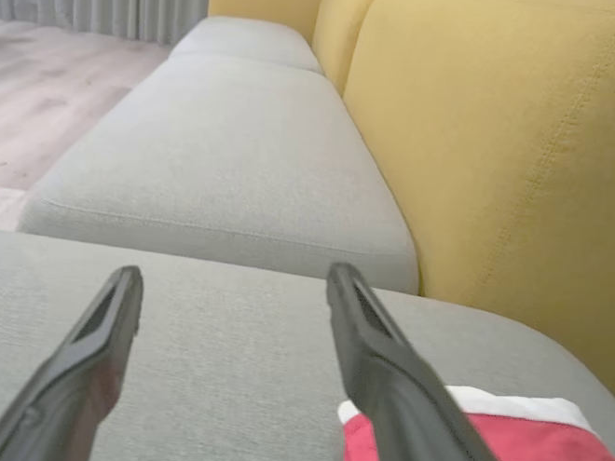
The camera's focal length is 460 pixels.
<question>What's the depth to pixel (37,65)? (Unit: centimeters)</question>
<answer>roughly 231.0 cm</answer>
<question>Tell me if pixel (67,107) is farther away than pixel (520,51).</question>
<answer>yes</answer>
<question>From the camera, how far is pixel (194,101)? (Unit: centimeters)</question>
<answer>roughly 92.8 cm</answer>
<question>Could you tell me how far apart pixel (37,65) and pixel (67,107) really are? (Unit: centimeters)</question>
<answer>roughly 76.4 cm</answer>
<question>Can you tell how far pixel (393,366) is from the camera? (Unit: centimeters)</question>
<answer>roughly 8.1 cm</answer>
